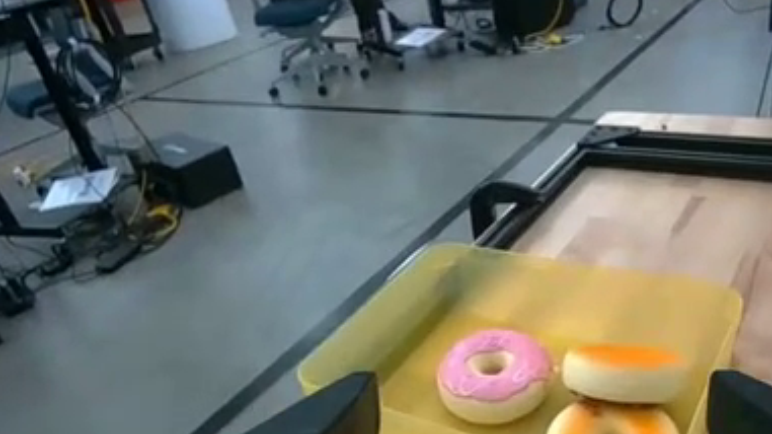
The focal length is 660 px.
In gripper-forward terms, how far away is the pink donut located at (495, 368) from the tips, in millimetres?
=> Around 340mm forward.
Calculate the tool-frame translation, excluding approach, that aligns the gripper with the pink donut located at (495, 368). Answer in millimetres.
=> Move the gripper 4mm left and 172mm down.
